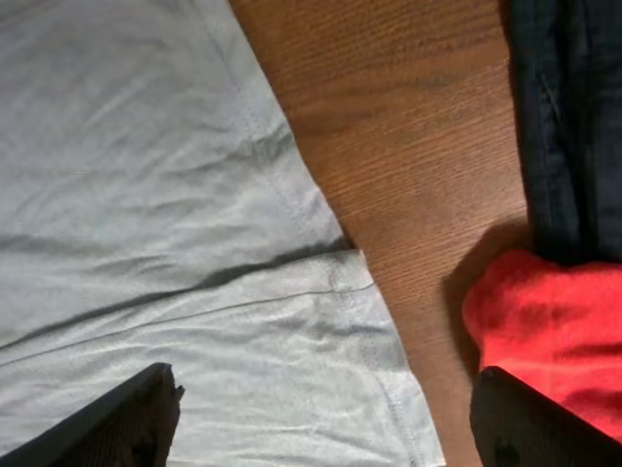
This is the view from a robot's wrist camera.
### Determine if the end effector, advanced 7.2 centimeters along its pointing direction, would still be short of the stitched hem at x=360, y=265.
Yes

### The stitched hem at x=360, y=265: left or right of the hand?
Right

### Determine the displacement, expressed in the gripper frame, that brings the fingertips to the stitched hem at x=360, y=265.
Right by 1.9 centimeters, then down by 3.7 centimeters, then forward by 12.3 centimeters

